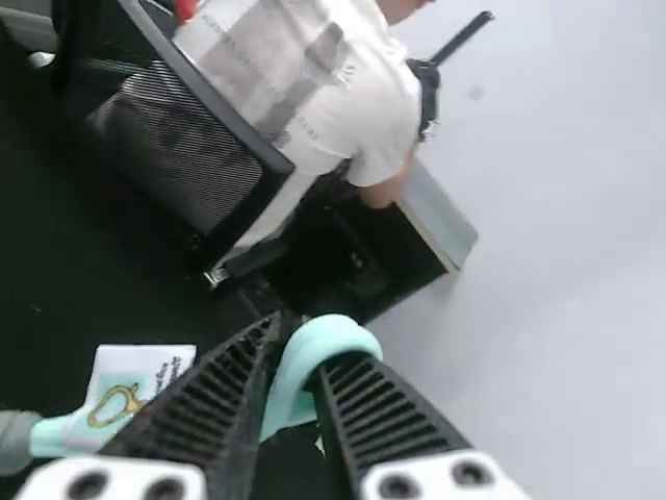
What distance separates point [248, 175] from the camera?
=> 66.0cm
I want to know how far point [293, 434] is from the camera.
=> 56.7cm
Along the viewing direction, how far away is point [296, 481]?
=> 52.8cm
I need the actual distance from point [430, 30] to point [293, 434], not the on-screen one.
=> 178.7cm
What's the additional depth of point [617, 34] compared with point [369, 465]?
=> 156.4cm
